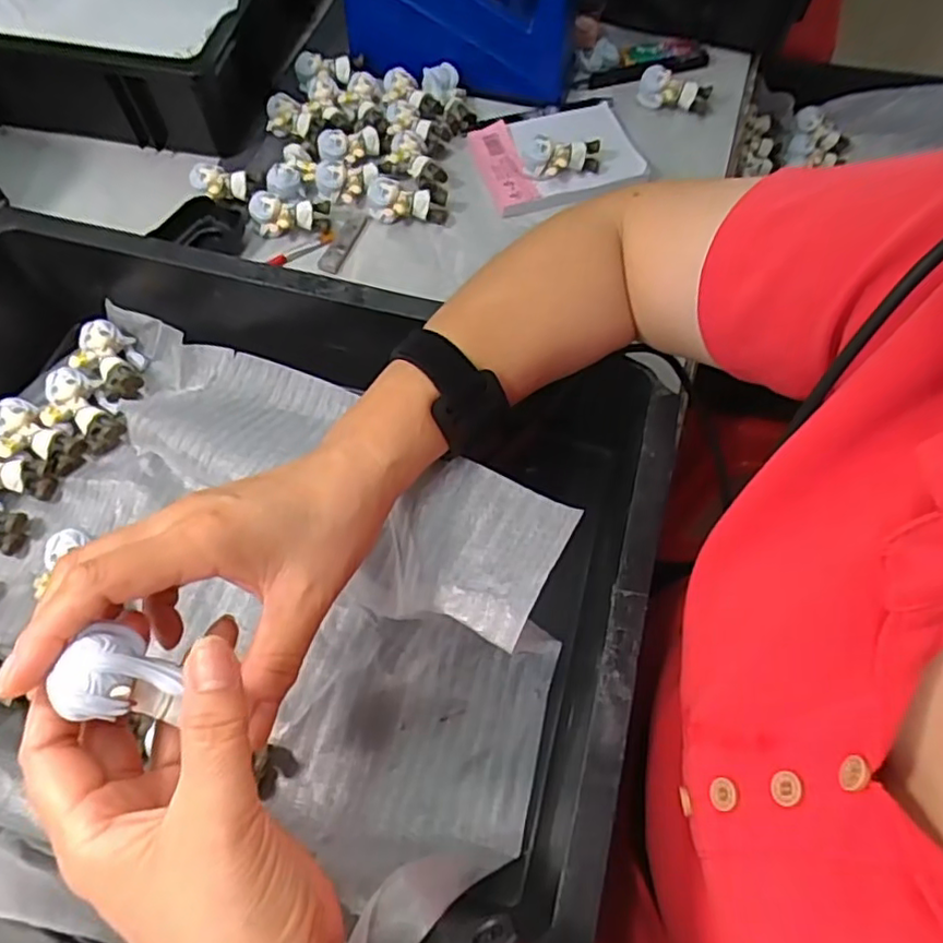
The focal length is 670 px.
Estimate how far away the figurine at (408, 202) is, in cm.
54.4
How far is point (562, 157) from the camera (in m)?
0.529
